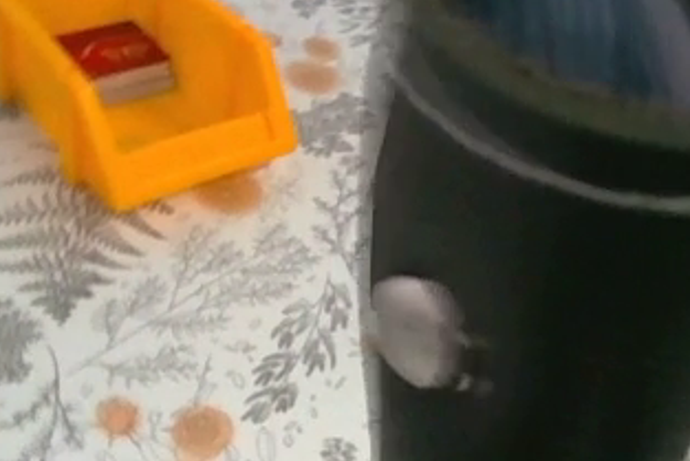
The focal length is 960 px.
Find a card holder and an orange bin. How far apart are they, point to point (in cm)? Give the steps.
Card holder: pixel (561, 356), depth ≈ 4.9 cm
Orange bin: pixel (181, 148), depth ≈ 53.4 cm
Difference in the image plane ≈ 16.7 cm
Depth difference = 53.4 − 4.9 = 48.5 cm
Distance = √(difference in the image plane² + depth difference²) = √(16.7² + 48.5²) = 51.3 cm
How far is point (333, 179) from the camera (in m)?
0.61
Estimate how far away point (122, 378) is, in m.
0.46
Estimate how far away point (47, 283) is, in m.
0.49
